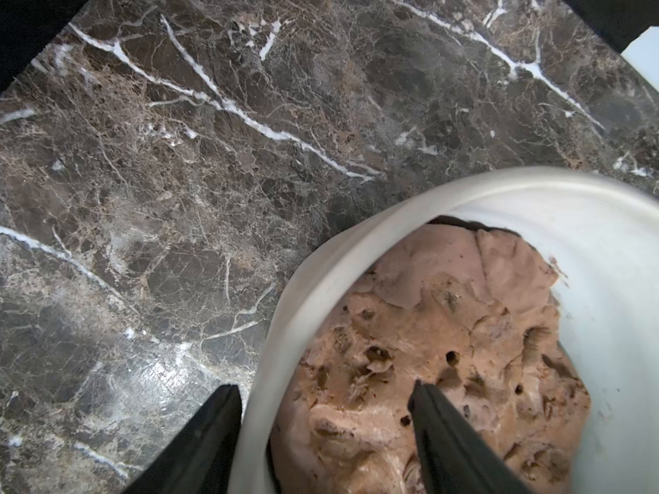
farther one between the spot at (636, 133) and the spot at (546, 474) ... The spot at (636, 133)
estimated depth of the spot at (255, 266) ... 24 centimeters
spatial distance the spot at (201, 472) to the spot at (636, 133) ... 48 centimeters
